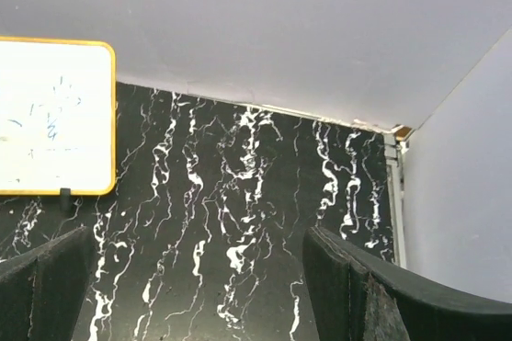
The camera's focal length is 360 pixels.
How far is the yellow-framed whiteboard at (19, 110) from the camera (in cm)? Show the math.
Real size ~ 21.0 cm
Edges: (19, 193), (20, 37)
Apparent size = sqrt((20 - 19)**2 + (193 - 37)**2) = 156 px
Depth = focal length * real size / apparent size = 360 * 21.0 / 156 = 48.5 cm
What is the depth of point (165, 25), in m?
0.564
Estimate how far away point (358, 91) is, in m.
0.610
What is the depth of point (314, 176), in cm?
59.5
